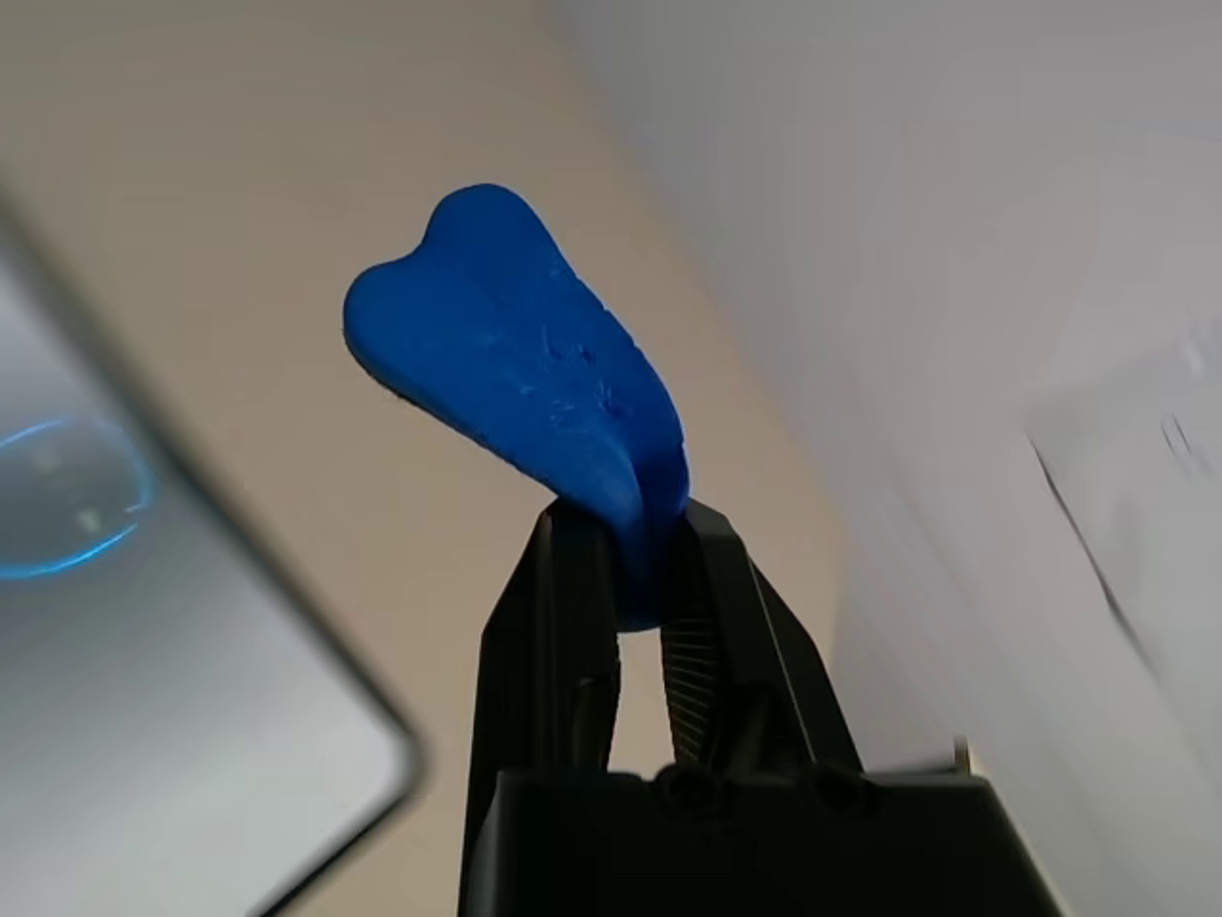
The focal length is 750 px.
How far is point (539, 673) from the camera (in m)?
0.084
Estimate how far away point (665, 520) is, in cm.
12.0
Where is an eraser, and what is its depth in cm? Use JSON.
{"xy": [526, 373], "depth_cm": 11.6}
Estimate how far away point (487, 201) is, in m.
0.118
